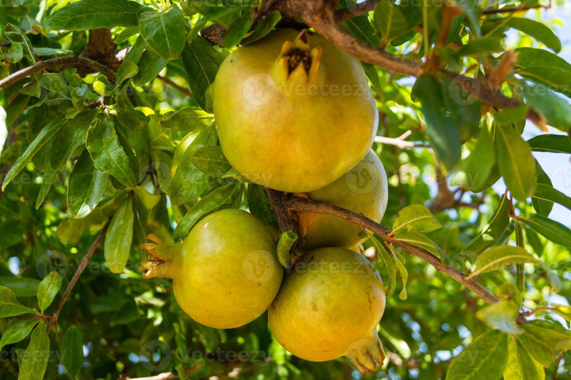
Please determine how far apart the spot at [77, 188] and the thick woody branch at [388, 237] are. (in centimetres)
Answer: Somewhere around 21.2 centimetres.
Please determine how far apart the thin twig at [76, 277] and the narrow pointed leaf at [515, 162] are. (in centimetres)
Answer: Somewhere around 30.7 centimetres.
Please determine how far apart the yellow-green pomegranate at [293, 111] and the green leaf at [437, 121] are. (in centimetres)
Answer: Somewhere around 7.1 centimetres.
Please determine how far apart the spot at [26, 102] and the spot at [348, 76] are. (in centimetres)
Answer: Somewhere around 29.8 centimetres.
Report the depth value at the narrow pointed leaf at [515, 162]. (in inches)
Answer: Approximately 15.2 inches.
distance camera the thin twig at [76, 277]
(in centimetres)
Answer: The thin twig at [76, 277] sits about 52.6 centimetres away.
